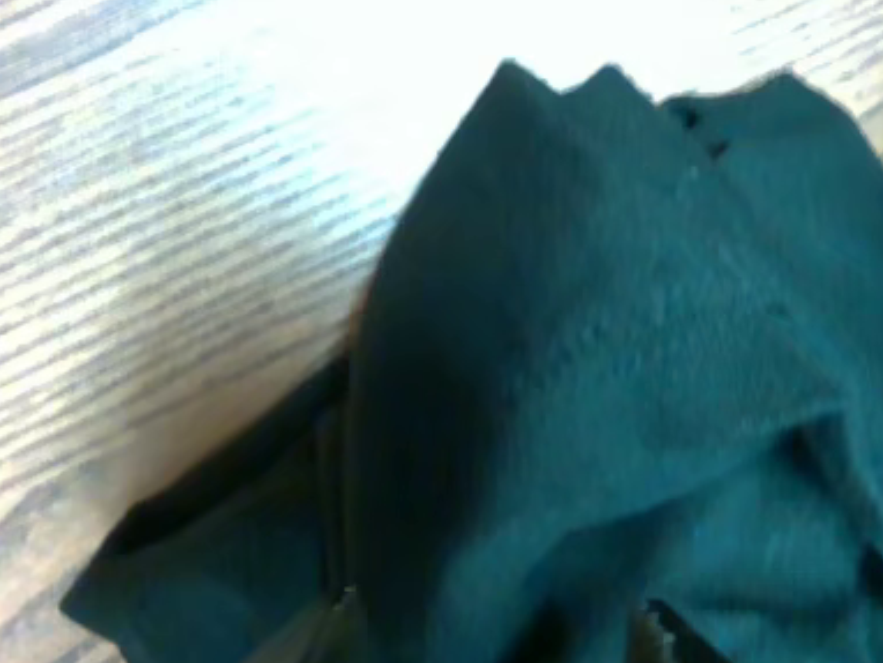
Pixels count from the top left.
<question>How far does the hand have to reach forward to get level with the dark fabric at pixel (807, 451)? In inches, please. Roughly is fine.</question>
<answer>4</answer>
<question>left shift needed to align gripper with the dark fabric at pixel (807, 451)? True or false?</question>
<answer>false</answer>
